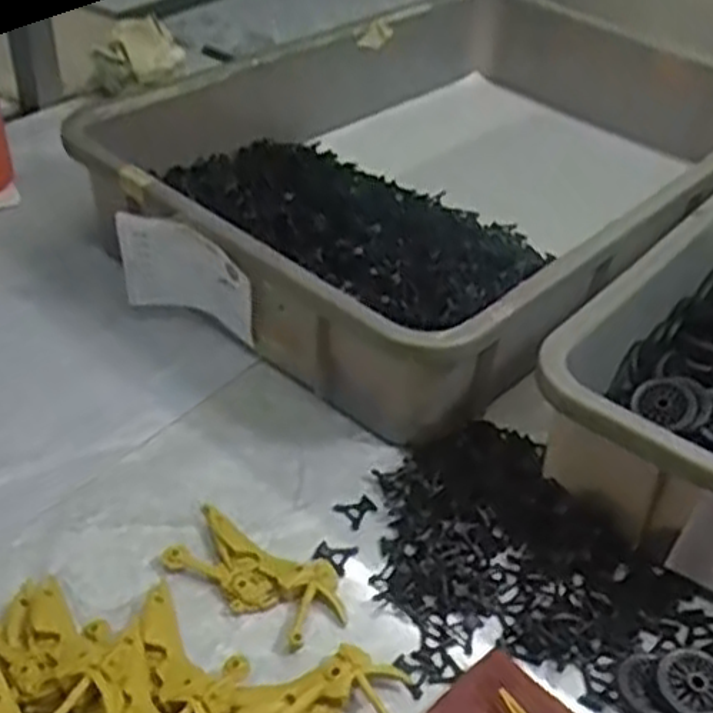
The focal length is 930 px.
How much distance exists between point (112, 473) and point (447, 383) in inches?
8.15

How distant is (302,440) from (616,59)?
56.9cm

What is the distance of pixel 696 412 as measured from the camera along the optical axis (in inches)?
21.40

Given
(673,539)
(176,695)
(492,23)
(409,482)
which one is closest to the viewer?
(176,695)

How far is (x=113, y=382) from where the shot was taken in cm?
61.0

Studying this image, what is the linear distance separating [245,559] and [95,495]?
0.350ft

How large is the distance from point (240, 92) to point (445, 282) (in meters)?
0.243

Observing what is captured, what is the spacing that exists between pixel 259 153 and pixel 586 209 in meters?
0.286

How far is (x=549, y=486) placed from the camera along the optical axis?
21.11 inches

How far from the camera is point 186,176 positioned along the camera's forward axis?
72.5cm

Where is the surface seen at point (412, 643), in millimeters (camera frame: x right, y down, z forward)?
(28, 146, 468)

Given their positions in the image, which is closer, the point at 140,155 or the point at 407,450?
the point at 407,450

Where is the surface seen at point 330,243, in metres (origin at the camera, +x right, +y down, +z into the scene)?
(-0.019, -0.085, 0.715)

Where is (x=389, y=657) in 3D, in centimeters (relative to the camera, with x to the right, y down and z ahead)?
(1.6, 15.0, 45.8)

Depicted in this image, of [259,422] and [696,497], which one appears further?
[259,422]

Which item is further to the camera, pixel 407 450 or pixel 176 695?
pixel 407 450

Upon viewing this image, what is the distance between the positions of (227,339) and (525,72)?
515 millimetres

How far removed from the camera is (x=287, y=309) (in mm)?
569

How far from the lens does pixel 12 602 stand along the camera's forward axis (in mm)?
470

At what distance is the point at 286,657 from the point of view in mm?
459

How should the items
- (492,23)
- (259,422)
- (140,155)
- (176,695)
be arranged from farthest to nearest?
(492,23)
(140,155)
(259,422)
(176,695)

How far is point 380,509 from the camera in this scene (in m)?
0.535

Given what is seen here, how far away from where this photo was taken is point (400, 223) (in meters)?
0.729
